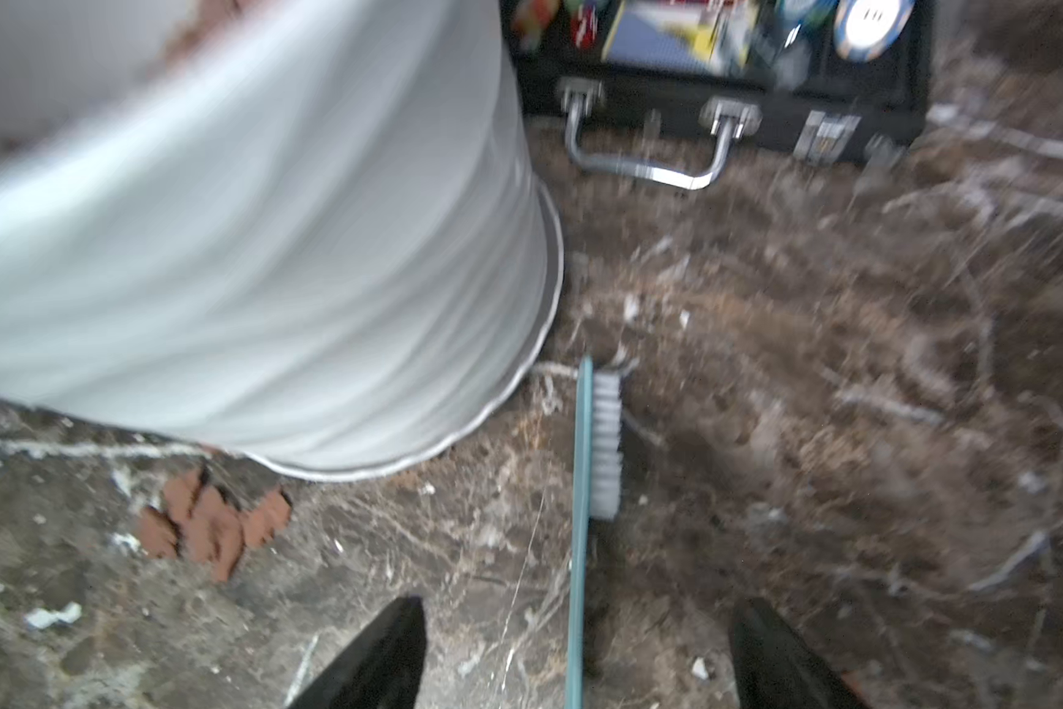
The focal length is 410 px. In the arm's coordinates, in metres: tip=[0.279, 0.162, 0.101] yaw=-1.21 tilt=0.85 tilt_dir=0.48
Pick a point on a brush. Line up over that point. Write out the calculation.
Brush: at (579, 542)
Spot straight below the gripper: (603, 583)
Offset right in the image ≈ -0.010 m
Offset up in the image ≈ 0.017 m
Image right, in the arm's axes = (cos(yaw), sin(yaw)) = (cos(-1.21), sin(-1.21)) = (0.353, -0.936)
Image up, in the arm's axes = (-sin(yaw), cos(yaw)) = (0.936, 0.353)
Move = offset right × image right + offset up × image up = -0.010 × (0.353, -0.936) + 0.017 × (0.936, 0.353) = (0.012, 0.015) m
Goal = tip + move = (0.279, 0.162) + (0.012, 0.015) = (0.291, 0.177) m
Distance to move = √(0.012² + 0.015²) = 0.019 m
Already lined up (within 0.02 m)? 0.019 < 0.02, so yes
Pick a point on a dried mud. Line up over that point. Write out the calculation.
Dried mud: at (206, 523)
Spot straight below the gripper: (603, 583)
Offset right in the image ≈ -0.210 m
Offset up in the image ≈ 0.025 m
Image right, in the arm's axes = (cos(yaw), sin(yaw)) = (cos(-1.21), sin(-1.21)) = (0.353, -0.936)
Image up, in the arm's axes = (-sin(yaw), cos(yaw)) = (0.936, 0.353)
Move = offset right × image right + offset up × image up = -0.210 × (0.353, -0.936) + 0.025 × (0.936, 0.353) = (-0.051, 0.205) m
Goal = tip + move = (0.279, 0.162) + (-0.051, 0.205) = (0.228, 0.367) m
Distance to move = √((-0.051)² + 0.205²) = 0.211 m
Already lined up (within 0.02 m)? 0.211 ≥ 0.02, so no
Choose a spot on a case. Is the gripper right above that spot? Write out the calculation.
Case: at (777, 103)
Spot straight below the gripper: (603, 583)
Offset right in the image ≈ 0.106 m
Offset up in the image ≈ 0.235 m
Image right, in the arm's axes = (cos(yaw), sin(yaw)) = (cos(-1.21), sin(-1.21)) = (0.353, -0.936)
Image up, in the arm's axes = (-sin(yaw), cos(yaw)) = (0.936, 0.353)
Move = offset right × image right + offset up × image up = 0.106 × (0.353, -0.936) + 0.235 × (0.936, 0.353) = (0.257, -0.016) m
Goal = tip + move = (0.279, 0.162) + (0.257, -0.016) = (0.536, 0.146) m
Distance to move = √(0.257² + (-0.016)²) = 0.257 m
Lined up (within 0.02 m)? 0.257 ≥ 0.02, so no
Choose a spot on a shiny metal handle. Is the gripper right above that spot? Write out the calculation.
Shiny metal handle: at (651, 166)
Spot straight below the gripper: (603, 583)
Offset right in the image ≈ 0.035 m
Offset up in the image ≈ 0.225 m
Image right, in the arm's axes = (cos(yaw), sin(yaw)) = (cos(-1.21), sin(-1.21)) = (0.353, -0.936)
Image up, in the arm's axes = (-sin(yaw), cos(yaw)) = (0.936, 0.353)
Move = offset right × image right + offset up × image up = 0.035 × (0.353, -0.936) + 0.225 × (0.936, 0.353) = (0.223, 0.047) m
Goal = tip + move = (0.279, 0.162) + (0.223, 0.047) = (0.502, 0.209) m
Distance to move = √(0.223² + 0.047²) = 0.228 m
Lined up (within 0.02 m)? 0.228 ≥ 0.02, so no
